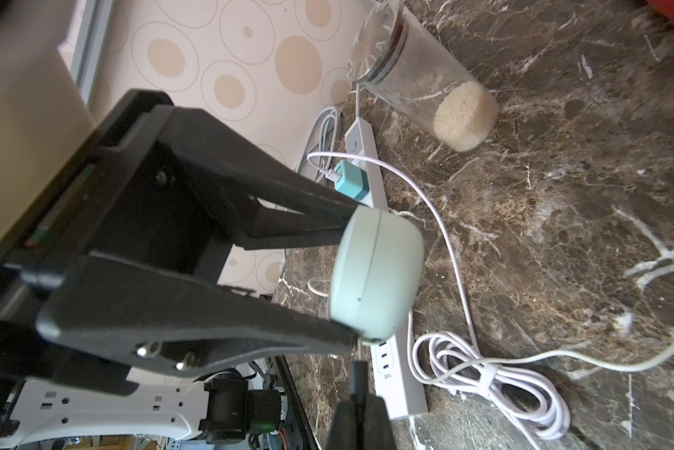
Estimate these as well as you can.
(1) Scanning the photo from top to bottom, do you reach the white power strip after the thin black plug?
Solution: No
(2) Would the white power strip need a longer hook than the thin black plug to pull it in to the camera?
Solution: Yes
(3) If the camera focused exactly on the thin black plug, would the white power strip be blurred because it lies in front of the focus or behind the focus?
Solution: Behind the focus
